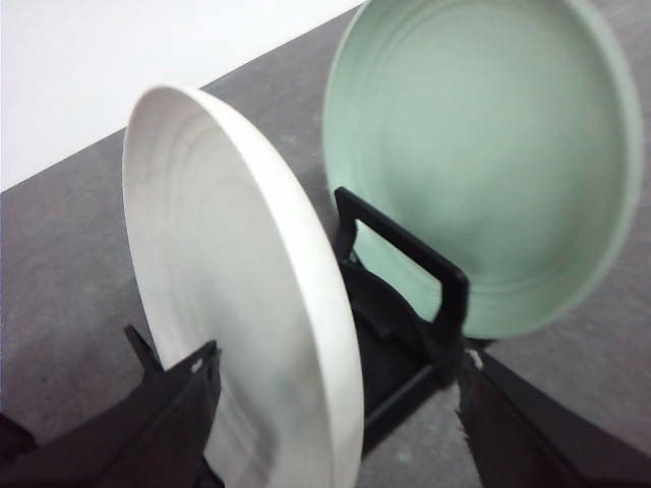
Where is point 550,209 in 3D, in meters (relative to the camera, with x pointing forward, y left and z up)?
(0.230, -0.105, 0.017)

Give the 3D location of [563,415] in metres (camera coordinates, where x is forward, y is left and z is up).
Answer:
(0.088, -0.042, -0.033)

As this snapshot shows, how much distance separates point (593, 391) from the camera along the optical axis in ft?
0.842

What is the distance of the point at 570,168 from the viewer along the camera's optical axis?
218 mm

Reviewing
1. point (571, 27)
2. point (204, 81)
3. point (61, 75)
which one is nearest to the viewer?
point (571, 27)

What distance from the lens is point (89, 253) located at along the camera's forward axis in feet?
1.355

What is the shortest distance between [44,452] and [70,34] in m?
0.510

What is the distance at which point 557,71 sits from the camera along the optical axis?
0.211 metres

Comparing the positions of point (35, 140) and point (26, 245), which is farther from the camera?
point (35, 140)

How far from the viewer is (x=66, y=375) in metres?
0.327

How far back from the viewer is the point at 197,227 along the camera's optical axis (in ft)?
0.814

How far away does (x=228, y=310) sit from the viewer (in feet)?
0.799

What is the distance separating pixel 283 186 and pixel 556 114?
0.495 feet

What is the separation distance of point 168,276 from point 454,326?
170mm

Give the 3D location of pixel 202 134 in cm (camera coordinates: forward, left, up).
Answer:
(20.7, 6.1, 4.9)

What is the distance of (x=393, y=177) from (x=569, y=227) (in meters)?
0.123

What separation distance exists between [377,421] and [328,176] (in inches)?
6.59

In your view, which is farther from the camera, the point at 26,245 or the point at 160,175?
the point at 26,245

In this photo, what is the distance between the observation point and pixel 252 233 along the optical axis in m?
0.206

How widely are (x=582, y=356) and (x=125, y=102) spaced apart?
52.2 centimetres

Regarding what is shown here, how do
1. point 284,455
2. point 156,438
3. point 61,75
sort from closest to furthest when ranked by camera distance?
point 156,438 < point 284,455 < point 61,75

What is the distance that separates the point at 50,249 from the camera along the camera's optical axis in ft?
1.412

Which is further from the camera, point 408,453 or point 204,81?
point 204,81
